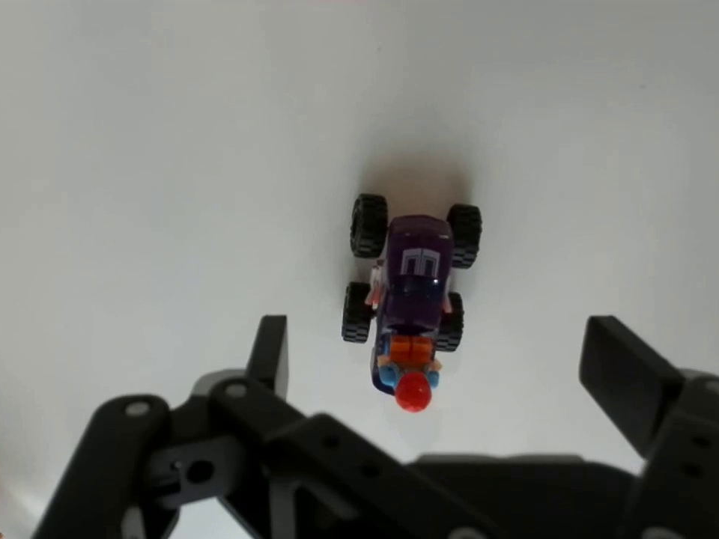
Of the spot at (361, 382) and the toy car near (415, 307), the lower depth value goes to the toy car near (415, 307).
The spot at (525, 337) lies at roughly 267 millimetres from the camera.
The toy car near (415, 307) and the spot at (525, 337) are 83 millimetres apart.
The camera depth at the white table near (150, 150) is 235 millimetres.
The camera depth at the spot at (106, 129) is 232 millimetres.
In camera coordinates, the spot at (477, 227) has a depth of 225 millimetres.
